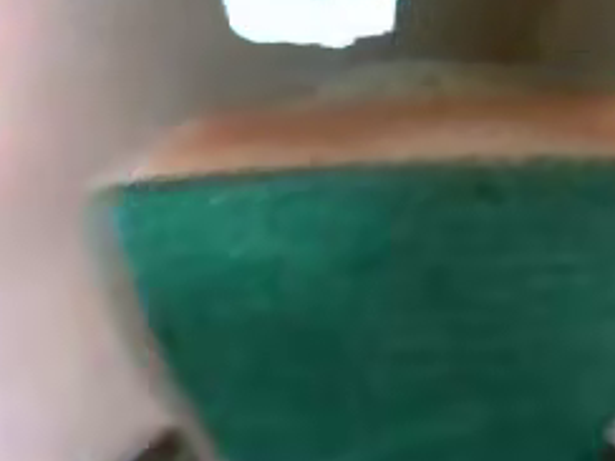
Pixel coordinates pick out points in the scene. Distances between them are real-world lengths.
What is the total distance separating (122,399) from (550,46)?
0.073 meters

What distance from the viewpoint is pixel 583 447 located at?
8.3cm

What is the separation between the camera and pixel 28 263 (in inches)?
4.32

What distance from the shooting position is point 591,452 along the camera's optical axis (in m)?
0.084

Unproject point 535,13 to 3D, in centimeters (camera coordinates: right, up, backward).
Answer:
(2.6, 2.5, -8.9)

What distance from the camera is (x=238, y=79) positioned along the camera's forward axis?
3.81 inches

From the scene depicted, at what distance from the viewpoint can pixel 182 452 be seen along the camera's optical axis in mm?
90

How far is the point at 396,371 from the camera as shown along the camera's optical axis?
0.082 metres

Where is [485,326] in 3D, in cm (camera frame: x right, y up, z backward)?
(1.7, -0.9, -7.9)

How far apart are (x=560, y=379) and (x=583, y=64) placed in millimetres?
36

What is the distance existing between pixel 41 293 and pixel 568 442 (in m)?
0.069

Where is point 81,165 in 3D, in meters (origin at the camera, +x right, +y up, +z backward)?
(-0.028, 0.008, -0.104)

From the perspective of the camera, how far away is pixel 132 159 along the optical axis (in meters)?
0.102

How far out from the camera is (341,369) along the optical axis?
0.083 metres

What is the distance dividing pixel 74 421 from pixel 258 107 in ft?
0.173

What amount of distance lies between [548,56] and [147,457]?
0.202 feet

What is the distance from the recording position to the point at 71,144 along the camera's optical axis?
0.103 meters
